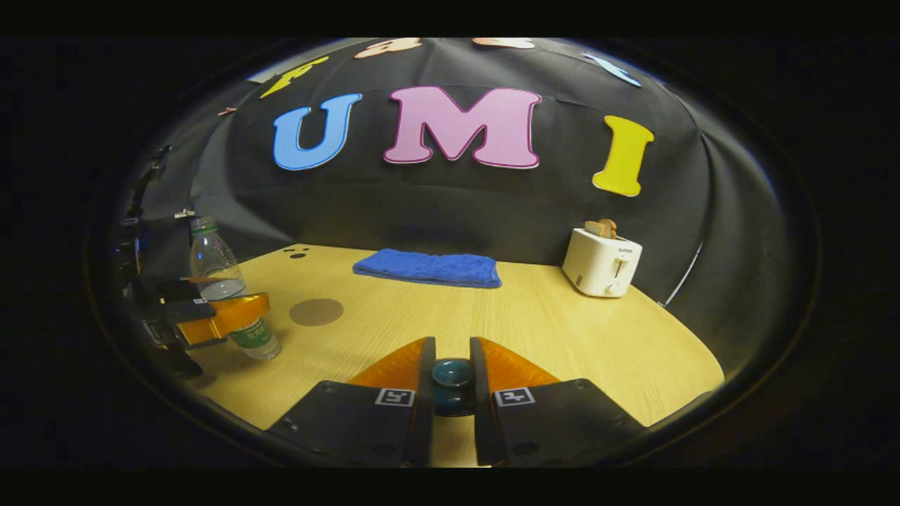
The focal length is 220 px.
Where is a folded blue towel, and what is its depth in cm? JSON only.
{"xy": [427, 268], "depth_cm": 55.4}
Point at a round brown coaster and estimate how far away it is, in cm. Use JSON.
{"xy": [316, 311], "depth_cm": 34.8}
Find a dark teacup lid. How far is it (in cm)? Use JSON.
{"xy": [452, 393], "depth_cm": 9.1}
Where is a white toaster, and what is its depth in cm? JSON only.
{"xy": [601, 263], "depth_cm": 41.5}
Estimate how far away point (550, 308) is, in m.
0.412
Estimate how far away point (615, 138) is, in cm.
40.2
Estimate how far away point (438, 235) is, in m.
0.637
